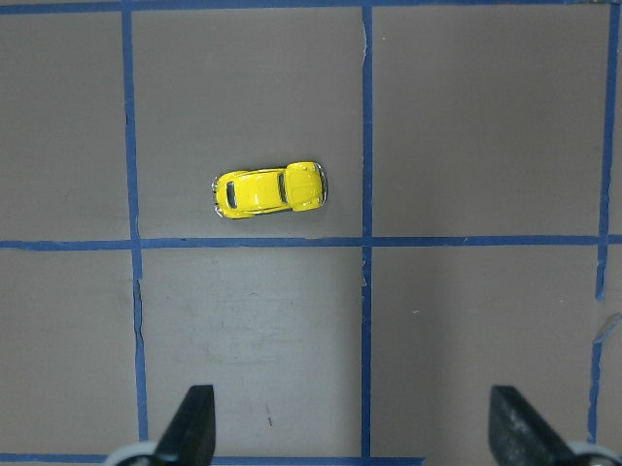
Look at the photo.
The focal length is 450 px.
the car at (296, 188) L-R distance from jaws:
0.029 m left
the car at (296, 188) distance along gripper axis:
0.281 m
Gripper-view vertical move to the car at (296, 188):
up
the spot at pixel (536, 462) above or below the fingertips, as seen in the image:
below
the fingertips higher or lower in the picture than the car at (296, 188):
lower
